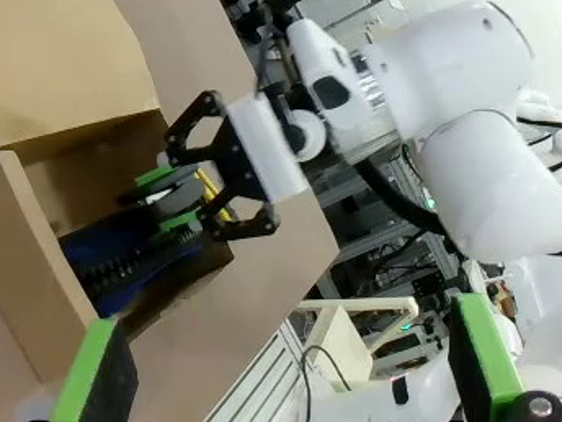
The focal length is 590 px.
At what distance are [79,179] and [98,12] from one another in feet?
0.574

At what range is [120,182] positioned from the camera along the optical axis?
64.0 centimetres

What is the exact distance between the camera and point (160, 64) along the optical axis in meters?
0.810

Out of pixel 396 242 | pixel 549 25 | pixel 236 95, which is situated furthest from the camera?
pixel 549 25

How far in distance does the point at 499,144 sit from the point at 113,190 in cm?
39.8

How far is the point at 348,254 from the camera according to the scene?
2652 mm

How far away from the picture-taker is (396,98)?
1.493 feet

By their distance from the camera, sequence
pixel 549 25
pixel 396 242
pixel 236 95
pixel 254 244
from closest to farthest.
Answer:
pixel 254 244 < pixel 236 95 < pixel 396 242 < pixel 549 25

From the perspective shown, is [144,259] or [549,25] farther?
[549,25]

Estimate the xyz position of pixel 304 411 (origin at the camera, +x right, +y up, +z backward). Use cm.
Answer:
(4.2, -36.3, -103.2)

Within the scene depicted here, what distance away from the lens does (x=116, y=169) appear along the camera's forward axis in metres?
0.643

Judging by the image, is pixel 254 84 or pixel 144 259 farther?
pixel 254 84

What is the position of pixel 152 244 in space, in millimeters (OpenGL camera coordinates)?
(-114, -31, -518)

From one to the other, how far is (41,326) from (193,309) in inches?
10.11

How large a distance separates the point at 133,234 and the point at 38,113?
0.141 m

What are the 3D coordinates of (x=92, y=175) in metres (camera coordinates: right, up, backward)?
(-0.200, 0.035, -0.606)

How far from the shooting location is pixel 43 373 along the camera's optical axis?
45.9 centimetres

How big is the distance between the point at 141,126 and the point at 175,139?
134 mm

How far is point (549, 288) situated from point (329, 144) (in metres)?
2.295

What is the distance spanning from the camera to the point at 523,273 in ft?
8.232

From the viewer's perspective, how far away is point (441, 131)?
0.486 metres

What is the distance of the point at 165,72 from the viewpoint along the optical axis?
31.95 inches
